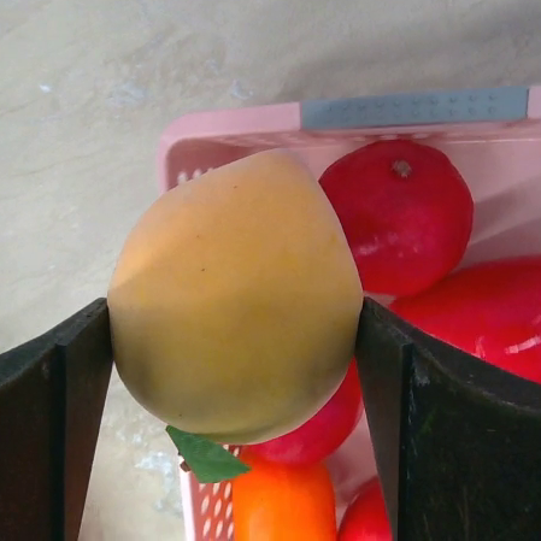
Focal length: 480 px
If air were blown at the pink basket at (531, 148) from the outside inward toward the photo's middle, which way would the pink basket at (531, 148) be pushed, right or left? left
Should someone behind the camera, looking the same way, grab the pink basket at (531, 148) with their right or left hand if they want to reach across their body? left
Of the statements the yellow fruit at (236, 297) is nearer or the orange at (282, 501) is nearer, regarding closeness to the lens, which one holds? the yellow fruit is nearer
